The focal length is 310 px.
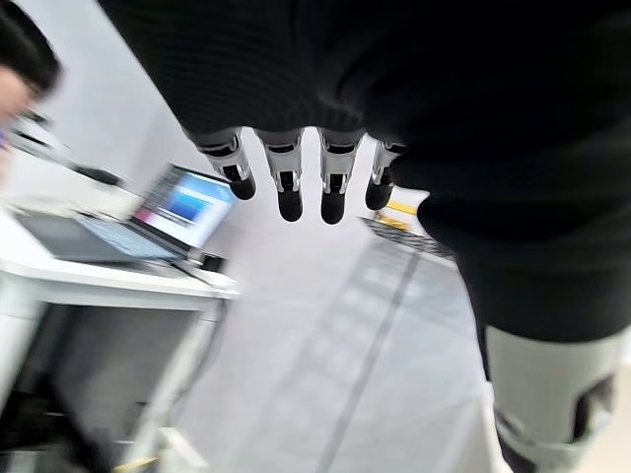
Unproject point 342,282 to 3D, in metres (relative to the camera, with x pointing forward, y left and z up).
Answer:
(0.720, -0.048, -0.065)

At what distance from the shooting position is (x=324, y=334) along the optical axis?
27.83 inches

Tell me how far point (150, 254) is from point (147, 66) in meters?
0.691

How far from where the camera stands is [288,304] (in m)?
0.773

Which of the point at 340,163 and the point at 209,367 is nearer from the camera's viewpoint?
the point at 340,163

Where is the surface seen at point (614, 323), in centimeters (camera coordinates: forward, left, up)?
(7.4, -7.0, -1.7)

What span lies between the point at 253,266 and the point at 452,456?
0.606m

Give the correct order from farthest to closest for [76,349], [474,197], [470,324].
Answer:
[76,349] → [470,324] → [474,197]

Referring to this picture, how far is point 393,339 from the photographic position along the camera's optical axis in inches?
24.96

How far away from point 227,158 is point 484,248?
0.109 m

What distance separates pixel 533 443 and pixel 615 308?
72mm

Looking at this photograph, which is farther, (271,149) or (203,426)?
(203,426)

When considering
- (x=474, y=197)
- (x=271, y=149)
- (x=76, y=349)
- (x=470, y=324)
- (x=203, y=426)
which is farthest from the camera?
(x=76, y=349)

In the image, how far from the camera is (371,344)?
2.143 feet

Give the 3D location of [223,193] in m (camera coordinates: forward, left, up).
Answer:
(0.771, 0.246, 0.152)

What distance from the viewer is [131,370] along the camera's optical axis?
910mm

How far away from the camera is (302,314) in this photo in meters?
0.747

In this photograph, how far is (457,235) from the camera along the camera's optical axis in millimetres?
75

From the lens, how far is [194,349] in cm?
77.7

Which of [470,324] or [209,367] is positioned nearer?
[470,324]

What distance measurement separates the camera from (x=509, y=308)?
0.264ft

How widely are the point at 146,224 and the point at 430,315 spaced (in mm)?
764

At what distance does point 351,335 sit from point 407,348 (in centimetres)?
12.2
